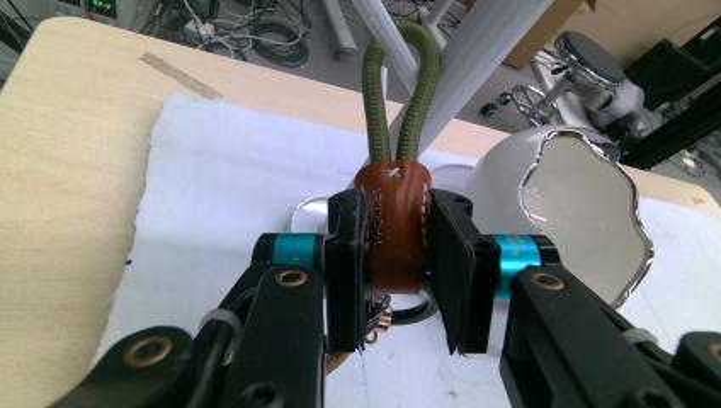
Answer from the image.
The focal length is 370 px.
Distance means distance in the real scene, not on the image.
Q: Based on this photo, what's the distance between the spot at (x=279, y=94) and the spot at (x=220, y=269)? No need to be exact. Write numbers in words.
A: Seven inches.
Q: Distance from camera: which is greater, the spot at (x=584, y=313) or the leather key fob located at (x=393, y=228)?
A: The leather key fob located at (x=393, y=228).
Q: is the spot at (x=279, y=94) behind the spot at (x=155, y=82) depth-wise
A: Yep.
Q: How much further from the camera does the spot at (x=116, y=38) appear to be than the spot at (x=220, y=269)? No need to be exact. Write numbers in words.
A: Three inches.
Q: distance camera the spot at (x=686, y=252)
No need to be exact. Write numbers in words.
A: Nineteen inches.
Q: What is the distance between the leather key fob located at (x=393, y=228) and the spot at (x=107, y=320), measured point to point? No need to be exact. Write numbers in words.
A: Seven inches.
